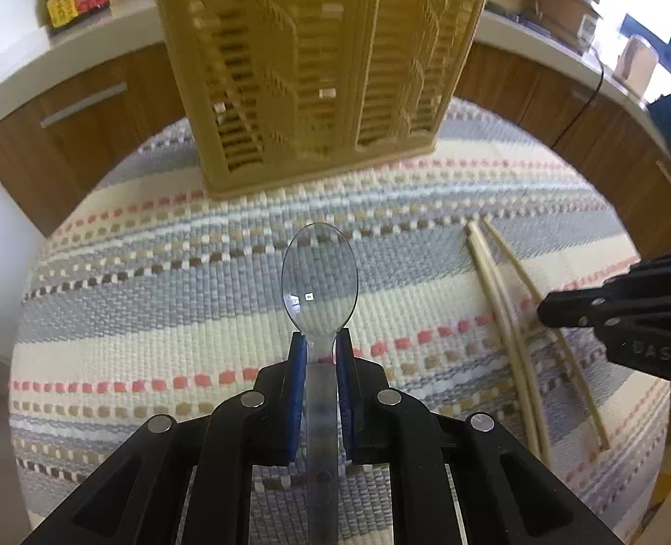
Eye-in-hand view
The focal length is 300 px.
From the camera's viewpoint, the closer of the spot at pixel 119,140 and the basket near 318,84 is the basket near 318,84.
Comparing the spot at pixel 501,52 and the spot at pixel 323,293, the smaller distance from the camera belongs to the spot at pixel 323,293.
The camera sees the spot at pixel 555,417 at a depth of 5.2 in.
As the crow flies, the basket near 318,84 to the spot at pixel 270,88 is 1.0 in.
